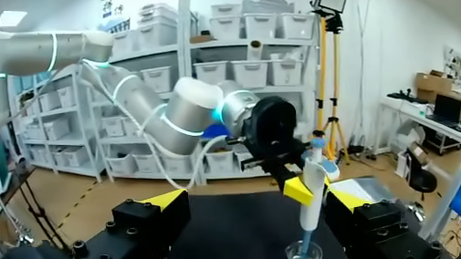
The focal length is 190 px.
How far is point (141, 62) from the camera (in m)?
1.858
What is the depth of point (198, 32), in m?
1.880
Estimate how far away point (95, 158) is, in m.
1.747
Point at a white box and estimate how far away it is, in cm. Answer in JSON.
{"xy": [249, 73], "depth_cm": 151.4}
